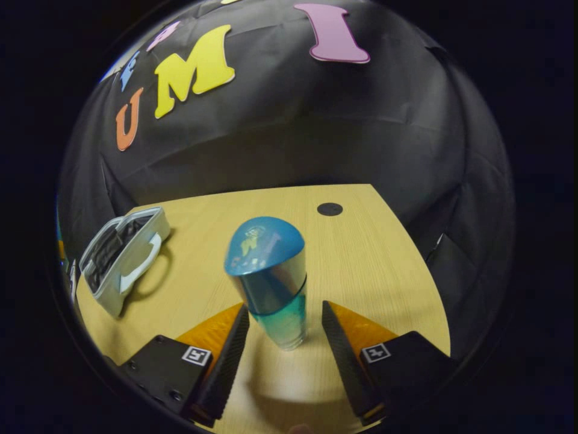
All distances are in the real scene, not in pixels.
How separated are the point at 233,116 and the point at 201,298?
587 mm

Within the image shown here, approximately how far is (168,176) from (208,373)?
0.817 meters

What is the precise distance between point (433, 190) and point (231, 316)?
0.783m

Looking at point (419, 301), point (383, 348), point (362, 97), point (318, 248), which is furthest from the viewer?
point (362, 97)

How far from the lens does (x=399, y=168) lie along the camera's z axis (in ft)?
1.902

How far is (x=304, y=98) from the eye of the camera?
1.629 ft

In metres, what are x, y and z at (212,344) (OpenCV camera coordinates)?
(-0.042, 0.078, 0.081)

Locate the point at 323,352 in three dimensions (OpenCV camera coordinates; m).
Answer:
(0.042, 0.170, 0.170)

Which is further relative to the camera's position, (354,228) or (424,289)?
(354,228)

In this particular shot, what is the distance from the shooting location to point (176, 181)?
695 mm

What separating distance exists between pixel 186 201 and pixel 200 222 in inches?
9.58

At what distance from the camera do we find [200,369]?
5.4cm

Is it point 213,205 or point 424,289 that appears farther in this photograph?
point 213,205

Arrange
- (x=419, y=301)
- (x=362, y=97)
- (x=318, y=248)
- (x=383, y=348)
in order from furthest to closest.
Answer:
(x=362, y=97) > (x=318, y=248) > (x=419, y=301) > (x=383, y=348)

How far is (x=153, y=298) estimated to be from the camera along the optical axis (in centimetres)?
26.2

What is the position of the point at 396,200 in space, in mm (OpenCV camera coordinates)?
(392, -77, 648)

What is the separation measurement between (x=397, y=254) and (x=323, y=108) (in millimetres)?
495

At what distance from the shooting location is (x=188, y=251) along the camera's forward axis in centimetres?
38.0

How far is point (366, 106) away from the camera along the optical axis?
48.6cm

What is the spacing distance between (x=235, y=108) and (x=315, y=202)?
425mm

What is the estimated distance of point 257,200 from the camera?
562mm

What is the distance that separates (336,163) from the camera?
0.603 metres
